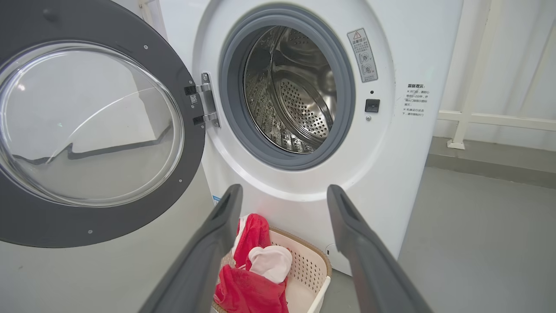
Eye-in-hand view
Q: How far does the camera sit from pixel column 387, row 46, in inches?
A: Somewhere near 12.1 in.
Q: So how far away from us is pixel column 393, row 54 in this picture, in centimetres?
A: I'd estimate 30.2 cm.
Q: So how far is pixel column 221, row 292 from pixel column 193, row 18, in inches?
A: About 22.8 in apart.
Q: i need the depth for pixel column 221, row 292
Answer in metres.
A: Estimated at 0.410 m.
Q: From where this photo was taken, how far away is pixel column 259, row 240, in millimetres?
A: Roughly 584 mm.
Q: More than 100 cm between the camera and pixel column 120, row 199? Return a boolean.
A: false
